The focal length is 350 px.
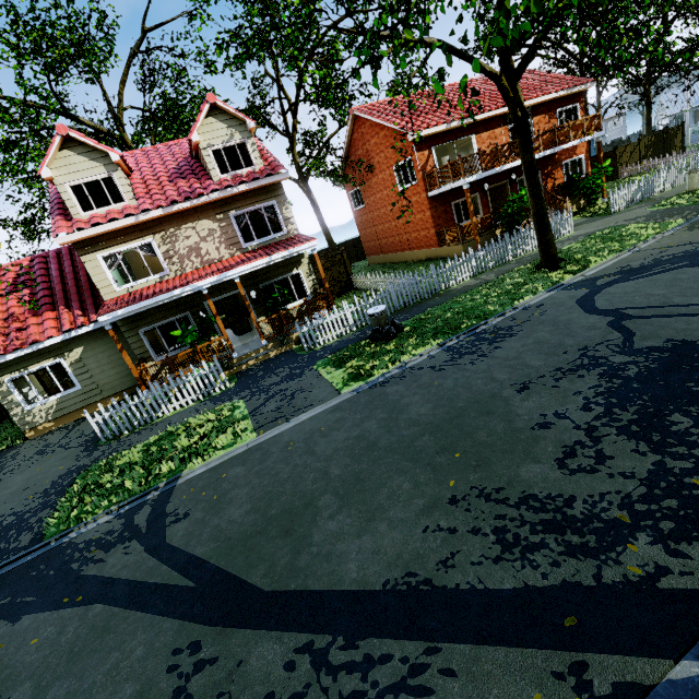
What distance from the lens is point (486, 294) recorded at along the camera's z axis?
1224cm

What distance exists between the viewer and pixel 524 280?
484 inches

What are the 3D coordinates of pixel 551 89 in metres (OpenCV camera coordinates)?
(11.85, -15.31, 20.55)

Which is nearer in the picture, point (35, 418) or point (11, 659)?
point (11, 659)

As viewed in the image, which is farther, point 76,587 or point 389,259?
point 389,259

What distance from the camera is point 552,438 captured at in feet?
16.8

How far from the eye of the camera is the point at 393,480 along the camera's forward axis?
5.40 meters

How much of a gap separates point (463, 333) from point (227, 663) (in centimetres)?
850

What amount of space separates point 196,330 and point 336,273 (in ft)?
29.7

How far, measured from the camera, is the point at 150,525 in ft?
20.9

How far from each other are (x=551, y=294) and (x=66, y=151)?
1655cm

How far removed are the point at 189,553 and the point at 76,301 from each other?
41.9ft

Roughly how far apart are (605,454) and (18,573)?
9.91m

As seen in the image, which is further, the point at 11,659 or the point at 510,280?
the point at 510,280

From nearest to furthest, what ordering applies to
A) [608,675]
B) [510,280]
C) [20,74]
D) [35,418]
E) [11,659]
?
1. [608,675]
2. [11,659]
3. [510,280]
4. [35,418]
5. [20,74]

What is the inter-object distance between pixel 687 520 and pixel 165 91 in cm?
3804

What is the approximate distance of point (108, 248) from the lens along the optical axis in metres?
12.8

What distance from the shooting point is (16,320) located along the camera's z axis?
13.2m

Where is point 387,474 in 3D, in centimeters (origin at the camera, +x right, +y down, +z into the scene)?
(60, 199, 556)

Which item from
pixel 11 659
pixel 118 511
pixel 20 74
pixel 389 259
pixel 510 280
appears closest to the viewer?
pixel 11 659

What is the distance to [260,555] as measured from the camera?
16.0ft

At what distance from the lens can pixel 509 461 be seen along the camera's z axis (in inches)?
197

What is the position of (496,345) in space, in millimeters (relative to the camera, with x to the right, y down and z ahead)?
(3576, -93, 8508)
